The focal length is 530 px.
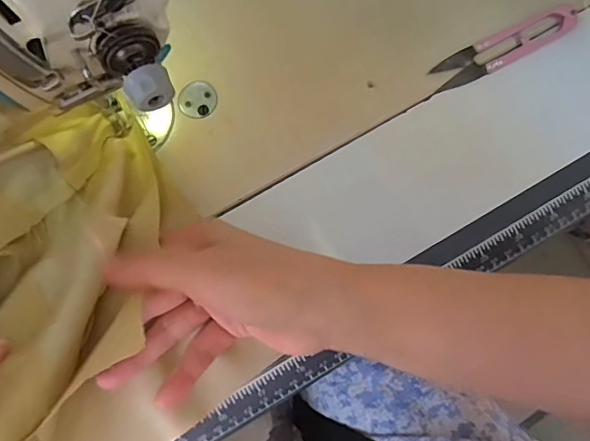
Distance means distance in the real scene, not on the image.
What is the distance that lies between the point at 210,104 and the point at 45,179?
106 mm

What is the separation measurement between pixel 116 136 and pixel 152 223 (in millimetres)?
78

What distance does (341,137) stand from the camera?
332 mm

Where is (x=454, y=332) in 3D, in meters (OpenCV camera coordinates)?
(0.073, 0.051, 0.238)

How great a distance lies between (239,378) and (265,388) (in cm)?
1.7

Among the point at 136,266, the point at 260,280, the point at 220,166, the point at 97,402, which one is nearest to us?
the point at 260,280

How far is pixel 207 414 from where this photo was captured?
0.30 m

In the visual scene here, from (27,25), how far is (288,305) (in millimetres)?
147

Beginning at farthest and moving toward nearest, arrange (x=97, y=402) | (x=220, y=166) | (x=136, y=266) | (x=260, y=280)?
(x=220, y=166) > (x=97, y=402) > (x=136, y=266) > (x=260, y=280)

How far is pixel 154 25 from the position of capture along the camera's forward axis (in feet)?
0.71

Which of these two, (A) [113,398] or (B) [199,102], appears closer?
(A) [113,398]

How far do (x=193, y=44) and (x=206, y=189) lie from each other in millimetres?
97

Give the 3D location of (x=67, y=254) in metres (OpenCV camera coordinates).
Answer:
(-0.111, 0.016, 0.267)

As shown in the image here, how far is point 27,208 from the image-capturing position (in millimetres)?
298

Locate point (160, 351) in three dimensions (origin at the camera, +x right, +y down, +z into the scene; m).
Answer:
(-0.072, 0.071, 0.293)

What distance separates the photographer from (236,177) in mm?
329

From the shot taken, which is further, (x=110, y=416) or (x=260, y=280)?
(x=110, y=416)

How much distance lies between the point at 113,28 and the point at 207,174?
133 mm

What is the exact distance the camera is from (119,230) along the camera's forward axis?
0.28 m

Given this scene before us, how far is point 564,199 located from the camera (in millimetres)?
312

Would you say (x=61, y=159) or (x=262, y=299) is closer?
(x=262, y=299)

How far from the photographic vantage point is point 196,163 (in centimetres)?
33.2

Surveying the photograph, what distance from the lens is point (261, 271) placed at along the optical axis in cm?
23.3
